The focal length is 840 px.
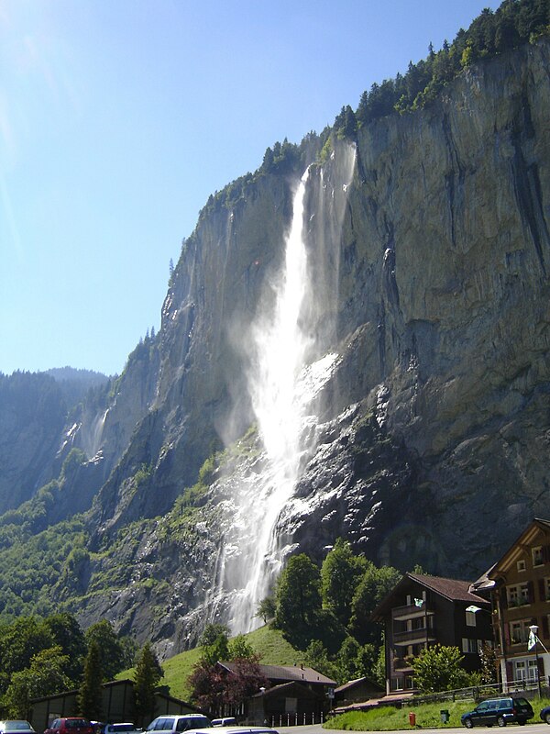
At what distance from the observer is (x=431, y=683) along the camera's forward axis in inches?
2128

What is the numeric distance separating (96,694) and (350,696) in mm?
25644

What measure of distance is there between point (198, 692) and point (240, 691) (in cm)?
480

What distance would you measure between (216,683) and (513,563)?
28.5 meters

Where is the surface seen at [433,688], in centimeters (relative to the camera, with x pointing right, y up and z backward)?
(1019, -2070, -5397)

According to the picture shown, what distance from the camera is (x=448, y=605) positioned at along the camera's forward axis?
6712cm

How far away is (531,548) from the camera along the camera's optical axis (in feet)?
193

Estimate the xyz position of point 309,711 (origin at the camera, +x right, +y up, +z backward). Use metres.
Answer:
(2.94, -29.46, -71.69)

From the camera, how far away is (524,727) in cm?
3612

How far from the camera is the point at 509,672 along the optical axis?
190 ft

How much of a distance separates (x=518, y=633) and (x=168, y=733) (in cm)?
3175

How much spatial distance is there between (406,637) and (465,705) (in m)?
27.2

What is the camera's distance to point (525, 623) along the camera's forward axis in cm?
5781

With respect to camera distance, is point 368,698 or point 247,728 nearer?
point 247,728

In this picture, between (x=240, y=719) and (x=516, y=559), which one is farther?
(x=240, y=719)

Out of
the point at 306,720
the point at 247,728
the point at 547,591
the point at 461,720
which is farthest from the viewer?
the point at 306,720

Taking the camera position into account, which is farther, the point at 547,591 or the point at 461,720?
the point at 547,591

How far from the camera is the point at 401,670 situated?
6981cm

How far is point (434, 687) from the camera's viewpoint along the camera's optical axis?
177ft

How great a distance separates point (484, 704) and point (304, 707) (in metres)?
35.9

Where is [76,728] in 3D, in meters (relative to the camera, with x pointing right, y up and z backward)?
(-10.12, -18.40, -42.72)

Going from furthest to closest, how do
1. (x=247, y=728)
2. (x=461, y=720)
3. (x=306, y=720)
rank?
(x=306, y=720) > (x=461, y=720) > (x=247, y=728)

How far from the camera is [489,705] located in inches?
1537
